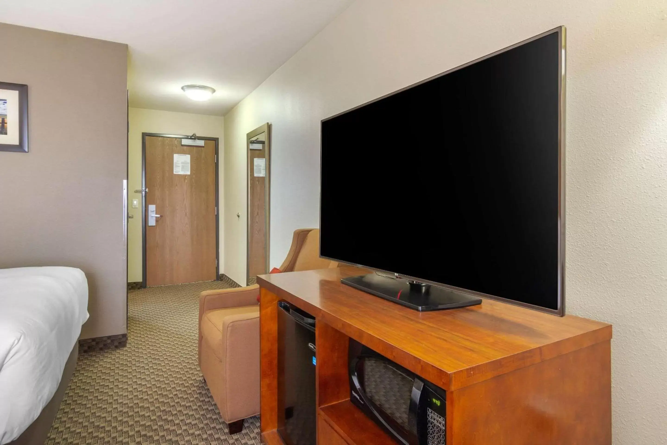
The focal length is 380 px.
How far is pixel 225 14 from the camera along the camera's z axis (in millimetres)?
2535

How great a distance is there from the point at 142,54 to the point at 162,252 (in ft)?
9.24

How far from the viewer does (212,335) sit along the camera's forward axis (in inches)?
82.5

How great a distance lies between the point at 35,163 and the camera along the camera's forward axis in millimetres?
2799

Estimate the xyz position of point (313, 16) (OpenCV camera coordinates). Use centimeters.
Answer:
(-13, -139, 256)

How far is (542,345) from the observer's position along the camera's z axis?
0.87 meters

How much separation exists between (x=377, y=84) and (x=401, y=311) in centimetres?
146

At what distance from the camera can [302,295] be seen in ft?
4.53

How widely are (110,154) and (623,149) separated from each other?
128 inches

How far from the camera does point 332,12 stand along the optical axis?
250 cm

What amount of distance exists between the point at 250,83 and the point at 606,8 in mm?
3405

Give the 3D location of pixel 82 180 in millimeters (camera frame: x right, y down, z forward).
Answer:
(-1946, -322, 2926)

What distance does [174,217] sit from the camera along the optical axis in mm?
5270

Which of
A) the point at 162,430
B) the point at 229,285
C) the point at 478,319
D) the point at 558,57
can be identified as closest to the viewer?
the point at 558,57

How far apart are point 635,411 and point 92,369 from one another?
10.0 feet

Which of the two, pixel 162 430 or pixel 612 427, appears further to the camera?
pixel 162 430

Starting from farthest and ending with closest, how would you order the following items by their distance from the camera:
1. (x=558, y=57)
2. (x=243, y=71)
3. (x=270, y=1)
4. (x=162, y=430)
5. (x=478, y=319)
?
(x=243, y=71) > (x=270, y=1) > (x=162, y=430) > (x=478, y=319) > (x=558, y=57)

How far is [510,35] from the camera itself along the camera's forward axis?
142 centimetres

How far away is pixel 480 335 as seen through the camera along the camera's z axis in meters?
0.94

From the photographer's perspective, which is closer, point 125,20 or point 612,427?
point 612,427

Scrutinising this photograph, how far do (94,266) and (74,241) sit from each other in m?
0.24

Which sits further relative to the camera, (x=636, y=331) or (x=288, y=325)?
(x=288, y=325)

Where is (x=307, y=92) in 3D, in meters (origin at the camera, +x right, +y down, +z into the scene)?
(-0.20, -1.01, 2.96)
